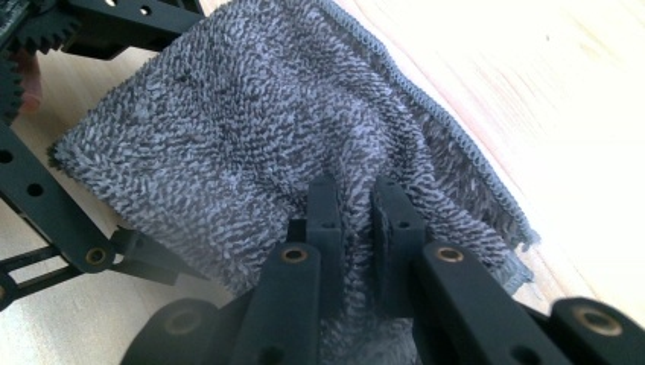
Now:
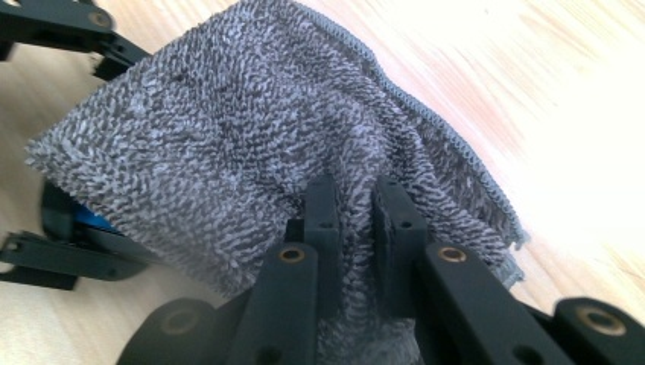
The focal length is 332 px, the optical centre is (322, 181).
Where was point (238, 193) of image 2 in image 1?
moved
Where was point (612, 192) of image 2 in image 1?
out of view
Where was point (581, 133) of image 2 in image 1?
[637, 165]
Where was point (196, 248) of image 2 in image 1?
moved
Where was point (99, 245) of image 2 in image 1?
moved
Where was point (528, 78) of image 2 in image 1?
[586, 107]
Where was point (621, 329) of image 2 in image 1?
on the gripper
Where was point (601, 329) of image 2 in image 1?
on the gripper
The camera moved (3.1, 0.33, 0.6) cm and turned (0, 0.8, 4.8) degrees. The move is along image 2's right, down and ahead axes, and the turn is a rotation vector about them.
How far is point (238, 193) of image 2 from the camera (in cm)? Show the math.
In image 1: it moved, so can't triangulate
Estimated depth ≈ 9.3 cm
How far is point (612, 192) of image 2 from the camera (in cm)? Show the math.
In image 1: out of view, so can't triangulate
Estimated depth ≈ 17.9 cm
